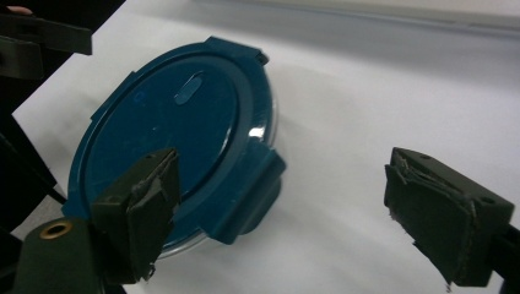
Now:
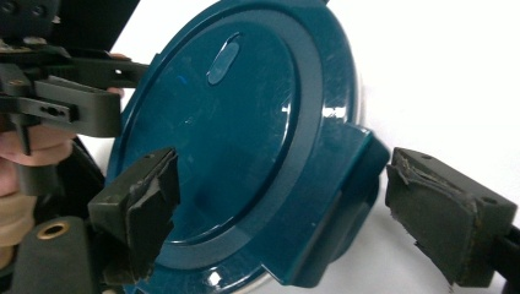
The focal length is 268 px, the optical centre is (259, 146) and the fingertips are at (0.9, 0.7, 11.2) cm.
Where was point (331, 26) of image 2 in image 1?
[264, 81]
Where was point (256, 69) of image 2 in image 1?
[212, 99]
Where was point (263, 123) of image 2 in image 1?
[210, 136]
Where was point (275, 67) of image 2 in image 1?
[224, 101]
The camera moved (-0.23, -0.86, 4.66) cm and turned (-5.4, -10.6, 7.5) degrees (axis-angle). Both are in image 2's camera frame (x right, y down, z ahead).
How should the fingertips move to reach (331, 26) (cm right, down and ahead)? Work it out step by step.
Same point in image 1: (264, 81)
Lens distortion: small
With the camera's turn undone = (264, 81) rotated by (5.4, 10.6, -7.5) degrees = (304, 49)
Disparity in x = 304 − 331 = -27 px
Pixels from centre = 304 − 259 = 45 px
Depth = (focal length × move right − pixels from centre × move ahead) / disparity = (268 × (-0.23) − 45 × 4.66) / (-27) = (-61.64 − 209.7) / (-27) = -271.34 / (-27) = 10.0 cm
Right of the camera = (x − centre x) × depth / focal length = (331 − 259) × 10.0 / 268 = 2.7 cm
Down from the camera = (y − centre y) × depth / focal length = (26 − 146) × 10.0 / 268 = -4.5 cm
Offset = (right, down, depth) − fingertips = (2.7, -4.5, 10.0) − (0.9, 0.7, 11.2) = (1.8, -5.2, -1.2) cm
Is that point where the fingertips would close? no
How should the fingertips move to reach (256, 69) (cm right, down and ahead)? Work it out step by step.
Same point in image 1: (212, 99)
Lens distortion: small
With the camera's turn undone = (212, 99) rotated by (5.4, 10.6, -7.5) degrees = (254, 77)
Disparity in y = 77 − 69 = 8 px, too small to triangulate
Depth ≈ 10.9 cm
Right of the camera = (x − centre x) × depth / focal length = (256 − 259) × 10.9 / 268 = -0.1 cm
Down from the camera = (y − centre y) × depth / focal length = (69 − 146) × 10.9 / 268 = -3.1 cm
Offset = (right, down, depth) − fingertips = (-0.1, -3.1, 10.9) − (0.9, 0.7, 11.2) = (-1.0, -3.8, -0.3) cm
Is that point where the fingertips would close? no
